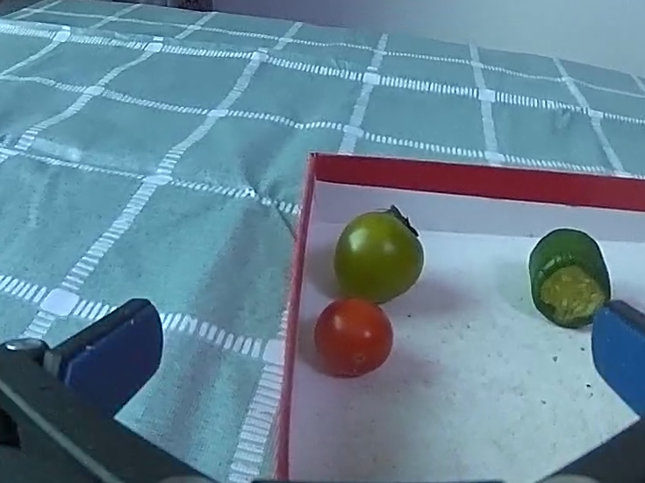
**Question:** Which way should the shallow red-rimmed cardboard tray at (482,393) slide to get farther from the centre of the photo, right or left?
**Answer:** Right.

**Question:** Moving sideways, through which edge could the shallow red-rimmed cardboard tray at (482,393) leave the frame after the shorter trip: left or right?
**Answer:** Right.

